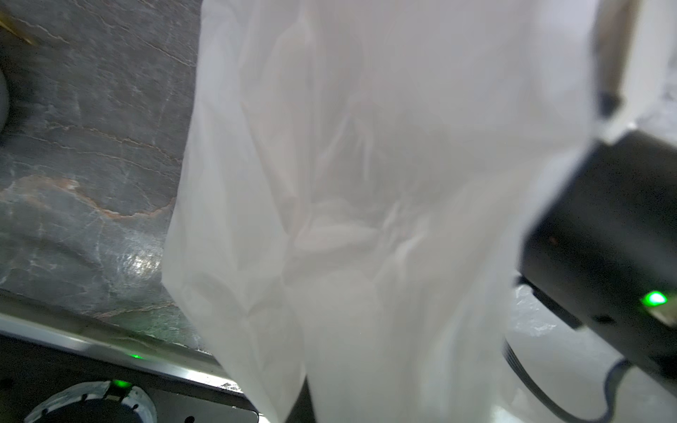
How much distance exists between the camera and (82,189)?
14.8cm

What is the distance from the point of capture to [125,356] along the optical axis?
0.155m

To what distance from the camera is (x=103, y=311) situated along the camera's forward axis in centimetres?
15.4

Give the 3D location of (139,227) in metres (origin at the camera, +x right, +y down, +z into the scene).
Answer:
(-0.134, 0.015, 0.160)

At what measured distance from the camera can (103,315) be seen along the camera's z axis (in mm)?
154

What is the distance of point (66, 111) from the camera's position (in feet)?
0.470

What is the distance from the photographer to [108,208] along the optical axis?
0.153 m

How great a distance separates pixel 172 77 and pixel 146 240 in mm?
107

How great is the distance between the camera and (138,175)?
158mm

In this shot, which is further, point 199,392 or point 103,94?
point 199,392

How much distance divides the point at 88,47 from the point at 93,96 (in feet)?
0.090

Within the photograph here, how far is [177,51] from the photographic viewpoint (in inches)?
6.44

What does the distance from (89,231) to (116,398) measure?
98 mm

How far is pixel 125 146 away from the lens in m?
0.155

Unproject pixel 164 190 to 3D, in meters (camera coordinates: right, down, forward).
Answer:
(-0.120, -0.009, 0.164)

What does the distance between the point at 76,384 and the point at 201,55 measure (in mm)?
211

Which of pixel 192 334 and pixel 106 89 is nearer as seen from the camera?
pixel 106 89

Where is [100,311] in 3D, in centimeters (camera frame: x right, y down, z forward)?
(-15.4, 6.5, 15.3)

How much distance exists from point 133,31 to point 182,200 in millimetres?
106

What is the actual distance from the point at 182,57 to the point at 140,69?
1.06 inches

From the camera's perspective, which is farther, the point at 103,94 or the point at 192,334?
the point at 192,334
